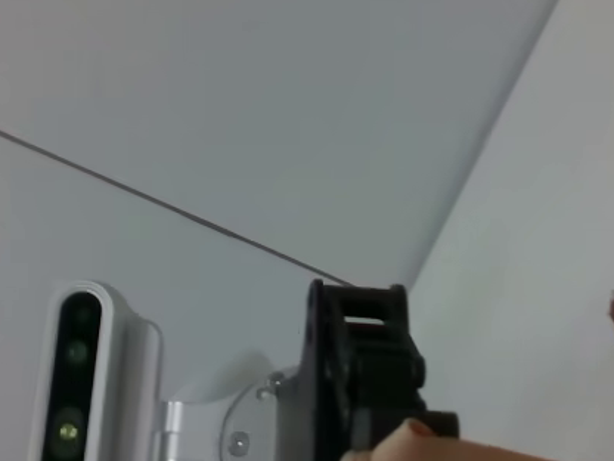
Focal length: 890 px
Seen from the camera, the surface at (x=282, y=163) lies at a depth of 76.0 centimetres.
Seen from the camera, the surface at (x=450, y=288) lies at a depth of 73.4 centimetres.
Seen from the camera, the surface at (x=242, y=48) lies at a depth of 72.7 centimetres.
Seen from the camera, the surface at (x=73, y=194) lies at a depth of 73.0 centimetres.
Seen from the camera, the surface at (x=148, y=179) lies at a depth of 74.0 centimetres.
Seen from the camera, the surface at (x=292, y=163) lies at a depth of 76.2 centimetres.
